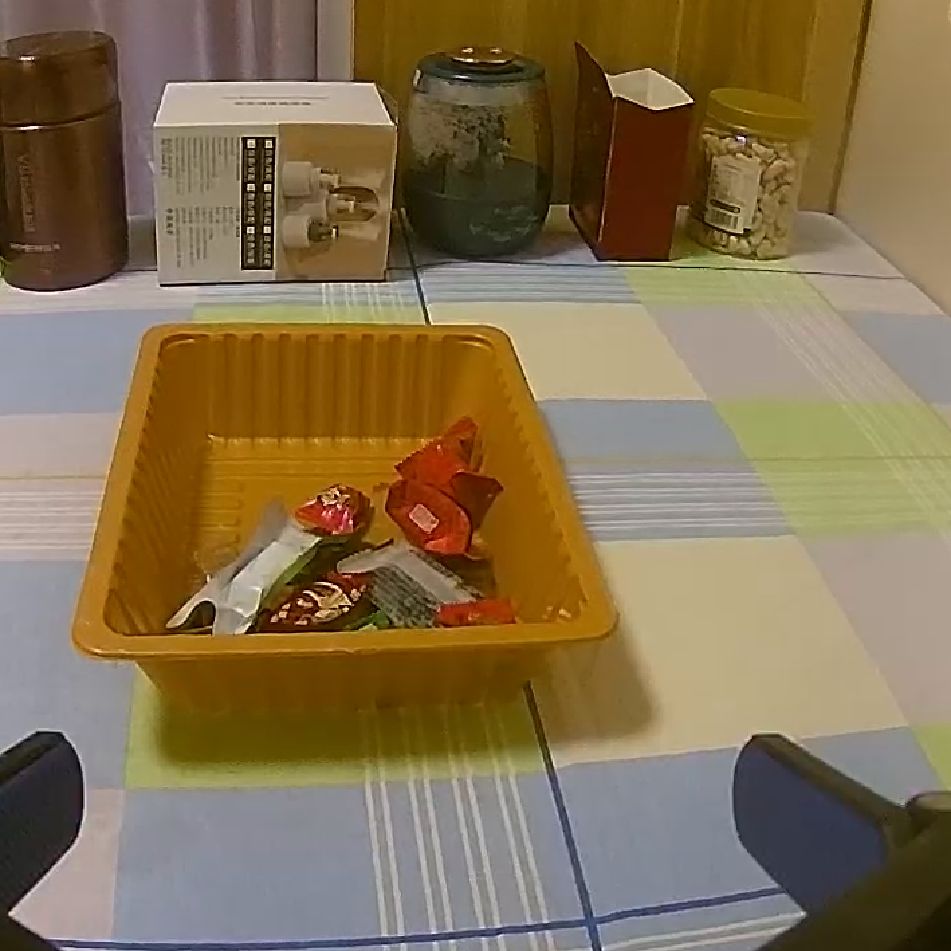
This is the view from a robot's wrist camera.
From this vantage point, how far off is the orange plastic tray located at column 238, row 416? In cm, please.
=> Depth: 59.4 cm.
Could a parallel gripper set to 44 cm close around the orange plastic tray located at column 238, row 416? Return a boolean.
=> True
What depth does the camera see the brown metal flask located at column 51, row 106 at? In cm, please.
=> Depth: 68.7 cm.
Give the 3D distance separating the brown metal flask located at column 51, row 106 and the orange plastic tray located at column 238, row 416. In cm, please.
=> Roughly 31.5 cm.
